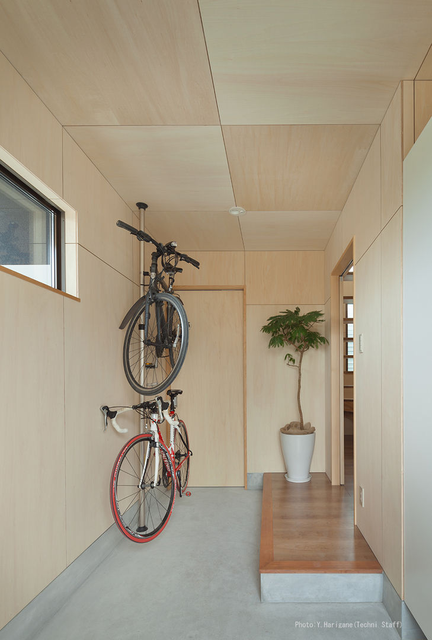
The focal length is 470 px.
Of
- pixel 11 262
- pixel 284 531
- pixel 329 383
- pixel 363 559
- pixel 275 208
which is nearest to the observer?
pixel 11 262

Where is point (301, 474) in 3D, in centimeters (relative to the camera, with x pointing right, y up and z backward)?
(83, -151, -459)

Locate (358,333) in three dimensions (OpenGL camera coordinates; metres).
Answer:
(0.93, -0.09, -3.07)

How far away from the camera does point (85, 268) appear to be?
284 centimetres

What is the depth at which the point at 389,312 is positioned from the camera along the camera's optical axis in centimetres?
235

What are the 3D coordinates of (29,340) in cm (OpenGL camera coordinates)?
(-85, -9, -216)

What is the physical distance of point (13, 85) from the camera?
80.6 inches

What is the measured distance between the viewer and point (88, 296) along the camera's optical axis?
9.54 ft

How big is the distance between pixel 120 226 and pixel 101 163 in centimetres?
50

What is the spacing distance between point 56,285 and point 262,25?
1.63 meters

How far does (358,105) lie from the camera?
236 cm

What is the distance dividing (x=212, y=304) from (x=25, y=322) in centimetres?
313

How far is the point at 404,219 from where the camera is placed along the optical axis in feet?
6.93

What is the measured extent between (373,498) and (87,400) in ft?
5.80

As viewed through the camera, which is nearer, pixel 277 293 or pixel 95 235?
pixel 95 235

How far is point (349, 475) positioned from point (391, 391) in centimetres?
305

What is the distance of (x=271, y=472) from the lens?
196 inches

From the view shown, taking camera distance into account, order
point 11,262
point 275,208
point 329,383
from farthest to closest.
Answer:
point 329,383 → point 275,208 → point 11,262

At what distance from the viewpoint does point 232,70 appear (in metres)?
2.08

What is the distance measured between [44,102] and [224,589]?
280cm

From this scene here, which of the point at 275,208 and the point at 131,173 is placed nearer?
the point at 131,173

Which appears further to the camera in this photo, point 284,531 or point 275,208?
point 275,208

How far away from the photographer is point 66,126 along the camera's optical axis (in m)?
2.57
